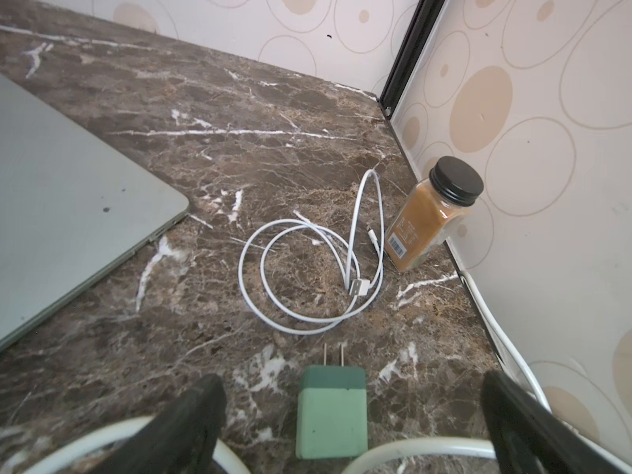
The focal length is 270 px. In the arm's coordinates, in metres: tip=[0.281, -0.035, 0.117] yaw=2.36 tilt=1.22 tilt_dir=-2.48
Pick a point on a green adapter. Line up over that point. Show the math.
Green adapter: at (331, 419)
Spot straight below the gripper: (305, 426)
Offset right in the image ≈ 0.015 m
Offset up in the image ≈ 0.003 m
Image right, in the arm's axes = (cos(yaw), sin(yaw)) = (cos(2.36), sin(2.36)) = (-0.710, 0.704)
Image up, in the arm's axes = (-sin(yaw), cos(yaw)) = (-0.704, -0.710)
Move = offset right * image right + offset up * image up = 0.015 * (-0.710, 0.704) + 0.003 * (-0.704, -0.710) = (-0.013, 0.008) m
New position = tip + move = (0.281, -0.035) + (-0.013, 0.008) = (0.268, -0.027) m
Length of the move = sqrt((-0.013)^2 + 0.008^2) = 0.015 m
Already lined up (within 0.02 m)? 0.015 < 0.02, so yes
